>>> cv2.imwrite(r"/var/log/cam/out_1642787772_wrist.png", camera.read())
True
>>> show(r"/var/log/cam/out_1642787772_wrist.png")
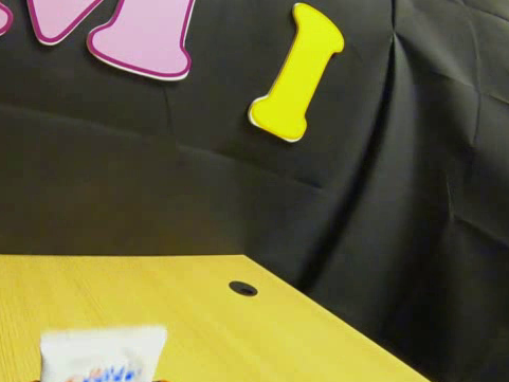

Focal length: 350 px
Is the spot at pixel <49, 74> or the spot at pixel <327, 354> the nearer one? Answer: the spot at pixel <49, 74>
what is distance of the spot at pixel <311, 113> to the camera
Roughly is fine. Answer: 26 inches
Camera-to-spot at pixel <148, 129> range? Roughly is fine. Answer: 17 inches
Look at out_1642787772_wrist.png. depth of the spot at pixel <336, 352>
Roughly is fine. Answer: 18 inches
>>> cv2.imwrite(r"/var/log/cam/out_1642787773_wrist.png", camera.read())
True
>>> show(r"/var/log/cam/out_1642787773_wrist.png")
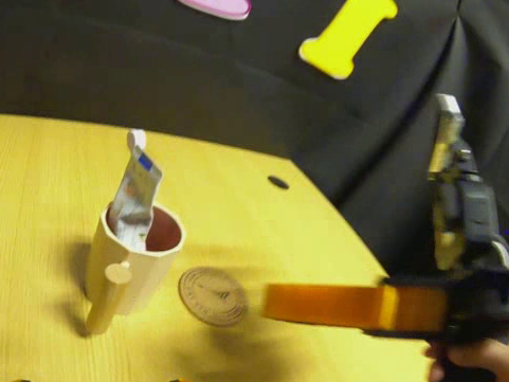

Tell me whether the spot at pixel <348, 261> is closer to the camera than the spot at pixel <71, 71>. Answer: no
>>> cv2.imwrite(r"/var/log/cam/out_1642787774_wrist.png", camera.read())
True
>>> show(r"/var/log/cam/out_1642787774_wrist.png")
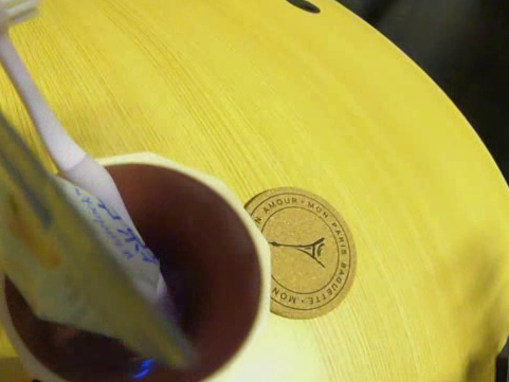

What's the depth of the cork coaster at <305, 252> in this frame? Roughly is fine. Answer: 9 inches
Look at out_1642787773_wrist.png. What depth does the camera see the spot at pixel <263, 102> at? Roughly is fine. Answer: 28 inches
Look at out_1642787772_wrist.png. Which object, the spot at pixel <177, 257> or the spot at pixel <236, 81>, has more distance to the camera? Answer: the spot at pixel <177, 257>
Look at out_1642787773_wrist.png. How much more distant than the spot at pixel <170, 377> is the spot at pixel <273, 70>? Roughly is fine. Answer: 16 inches
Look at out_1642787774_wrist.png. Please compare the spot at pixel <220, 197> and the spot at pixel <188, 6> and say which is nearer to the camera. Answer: the spot at pixel <220, 197>
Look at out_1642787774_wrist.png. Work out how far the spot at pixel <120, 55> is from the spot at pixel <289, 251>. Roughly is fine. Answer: 9 inches
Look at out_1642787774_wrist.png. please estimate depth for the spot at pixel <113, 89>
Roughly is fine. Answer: 9 inches
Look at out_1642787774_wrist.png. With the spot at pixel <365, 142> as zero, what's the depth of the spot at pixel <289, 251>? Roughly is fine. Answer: -4 inches
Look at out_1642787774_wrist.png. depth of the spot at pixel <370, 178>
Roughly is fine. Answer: 11 inches
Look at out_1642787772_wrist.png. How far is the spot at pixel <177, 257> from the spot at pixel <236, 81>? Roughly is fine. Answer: 14 inches
